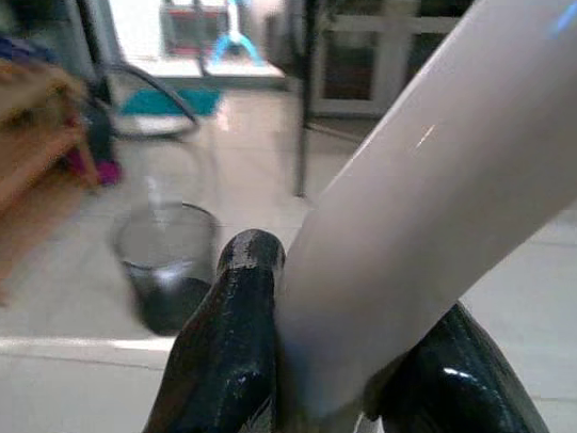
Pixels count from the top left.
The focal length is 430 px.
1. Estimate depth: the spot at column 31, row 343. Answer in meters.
1.017 meters
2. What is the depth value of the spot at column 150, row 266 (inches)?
37.5 inches
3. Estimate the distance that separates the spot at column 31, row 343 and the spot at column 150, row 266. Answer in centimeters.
36.9 centimeters
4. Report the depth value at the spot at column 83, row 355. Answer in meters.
0.993 meters
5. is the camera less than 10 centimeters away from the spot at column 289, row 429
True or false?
True
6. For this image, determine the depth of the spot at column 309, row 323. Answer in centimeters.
6.1 centimeters
